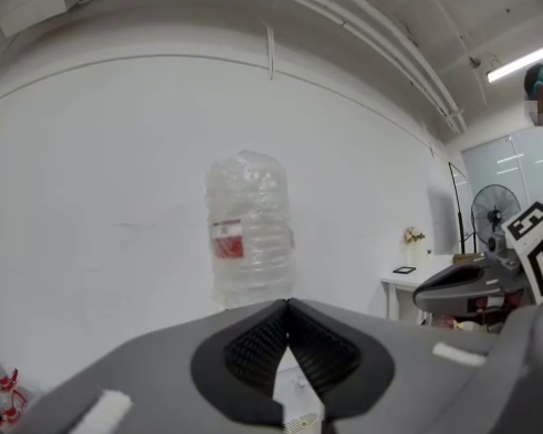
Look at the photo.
Of the spot at (264, 133) and the bottle at (248, 230), which lies nearer to the camera?
Answer: the bottle at (248, 230)
Camera-to-spot at (421, 297) range?
Answer: 164mm
The spot at (290, 188) and the spot at (158, 264): which is further from the camera?
Answer: the spot at (290, 188)
The spot at (406, 172) is how far from the camera?
Answer: 1207mm
Give an estimate of the distance between the spot at (321, 366) and the bottle at (248, 230).
Answer: 358mm
Depth to the spot at (321, 366), please.
Answer: 69mm
